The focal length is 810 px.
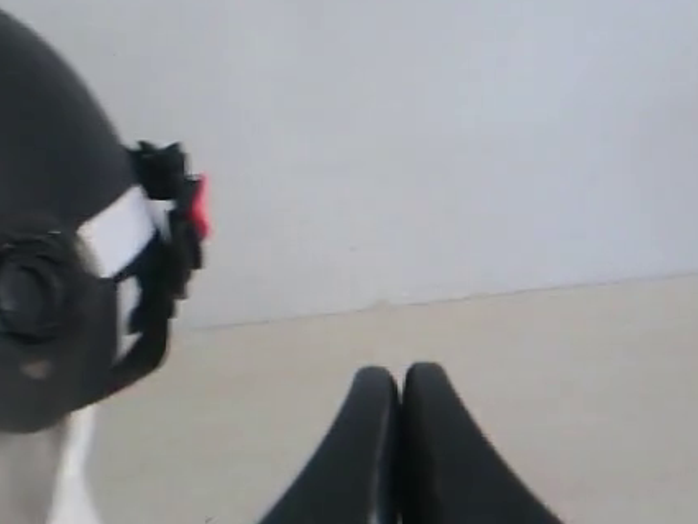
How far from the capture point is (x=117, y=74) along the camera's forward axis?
2.299 feet

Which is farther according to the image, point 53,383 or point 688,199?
point 688,199

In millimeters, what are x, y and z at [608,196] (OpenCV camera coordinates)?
(219, -55, 671)

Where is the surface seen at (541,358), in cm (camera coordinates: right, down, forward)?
(15.6, 7.8, 65.4)

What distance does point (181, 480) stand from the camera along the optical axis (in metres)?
0.641

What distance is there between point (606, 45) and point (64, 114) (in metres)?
0.453

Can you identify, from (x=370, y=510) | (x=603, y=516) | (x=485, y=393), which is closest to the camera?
(x=370, y=510)

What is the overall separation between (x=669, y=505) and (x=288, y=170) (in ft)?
1.330

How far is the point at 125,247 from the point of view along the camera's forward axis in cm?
28.9

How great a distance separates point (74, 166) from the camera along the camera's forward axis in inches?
10.72

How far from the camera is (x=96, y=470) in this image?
0.684 meters

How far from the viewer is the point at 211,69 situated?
0.680m

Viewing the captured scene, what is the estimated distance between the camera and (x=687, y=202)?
66.2 cm

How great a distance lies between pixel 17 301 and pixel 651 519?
0.394m

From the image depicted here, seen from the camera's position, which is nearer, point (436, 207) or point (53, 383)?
point (53, 383)

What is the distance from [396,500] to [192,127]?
64.9 centimetres

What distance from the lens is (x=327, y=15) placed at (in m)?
0.634

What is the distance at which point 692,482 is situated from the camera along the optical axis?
50.1 centimetres

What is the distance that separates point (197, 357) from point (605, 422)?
404 millimetres

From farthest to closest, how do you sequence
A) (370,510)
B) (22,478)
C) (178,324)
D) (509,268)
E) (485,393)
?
(178,324) → (509,268) → (485,393) → (22,478) → (370,510)

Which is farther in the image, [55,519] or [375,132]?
[375,132]

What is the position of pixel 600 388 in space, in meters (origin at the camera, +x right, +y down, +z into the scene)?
(0.187, 0.094, 0.601)

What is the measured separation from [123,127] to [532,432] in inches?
17.11
